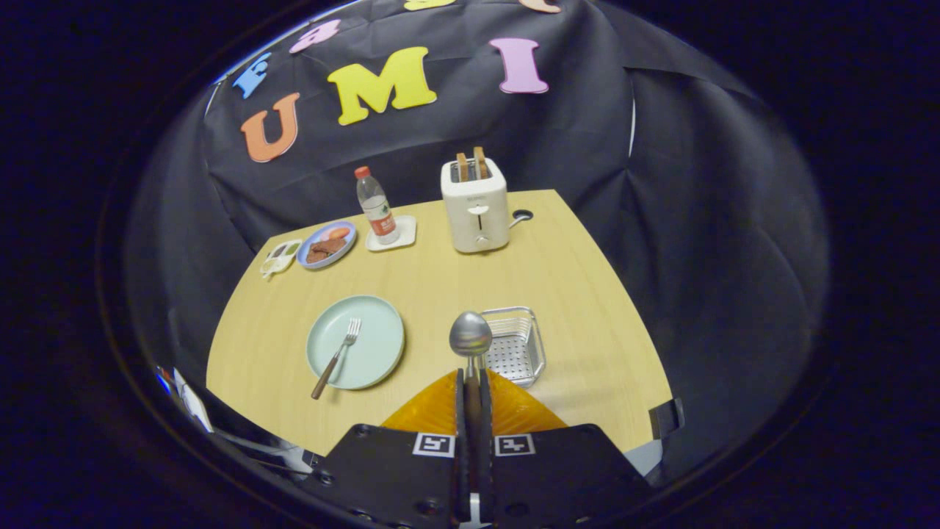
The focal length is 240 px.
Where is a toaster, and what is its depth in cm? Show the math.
Pixel: (471, 177)
Endpoints: (446, 207), (506, 193)
Span in the image = √((506 - 446)² + (207 - 193)²) = 62 px
Actual span ≈ 11.5 cm
Distance = focal length × actual span / span in the image = 240 × 11.5 / 62 = 44.5 cm
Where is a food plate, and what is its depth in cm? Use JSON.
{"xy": [370, 357], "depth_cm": 34.4}
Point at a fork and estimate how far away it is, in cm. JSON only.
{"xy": [354, 320], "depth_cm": 40.3}
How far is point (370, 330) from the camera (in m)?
0.387
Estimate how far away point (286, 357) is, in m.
0.334
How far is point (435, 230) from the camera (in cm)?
60.3
